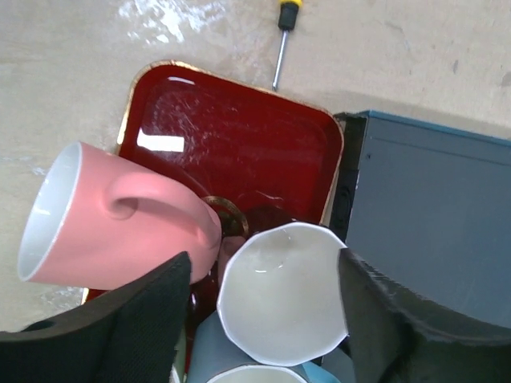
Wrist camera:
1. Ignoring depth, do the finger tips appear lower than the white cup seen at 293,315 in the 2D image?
no
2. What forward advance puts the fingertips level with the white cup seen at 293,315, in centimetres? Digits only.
1.1
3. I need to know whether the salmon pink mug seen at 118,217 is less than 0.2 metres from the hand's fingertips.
yes
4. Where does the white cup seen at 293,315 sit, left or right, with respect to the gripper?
right
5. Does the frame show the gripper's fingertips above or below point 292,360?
above
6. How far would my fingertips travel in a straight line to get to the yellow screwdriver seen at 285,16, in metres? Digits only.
0.202
